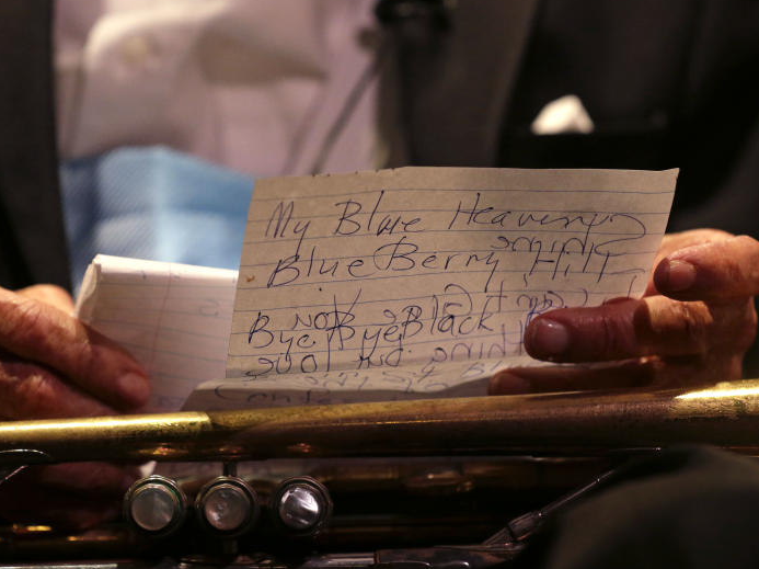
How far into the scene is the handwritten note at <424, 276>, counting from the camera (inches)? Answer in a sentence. The distance from the camera to the handwritten note at <424, 276> is 17.2 in.
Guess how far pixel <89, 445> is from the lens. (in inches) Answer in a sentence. Along the camera's viewing axis, pixel <89, 445> is 18.3 in out.
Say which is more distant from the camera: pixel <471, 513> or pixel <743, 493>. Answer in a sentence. Checking pixel <471, 513> against pixel <743, 493>, the farther from the camera turns out to be pixel <471, 513>.
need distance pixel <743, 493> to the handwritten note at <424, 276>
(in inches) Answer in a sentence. The straight-line distance between pixel <743, 493> and the handwritten note at <424, 276> is 5.3 in.
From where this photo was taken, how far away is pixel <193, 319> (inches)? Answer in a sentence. The distance between the camera and pixel <193, 319> comes out to 18.6 in.
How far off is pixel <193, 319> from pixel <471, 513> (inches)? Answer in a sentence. A string stretched from pixel <471, 513> to pixel <193, 319> would measure 5.2 in.
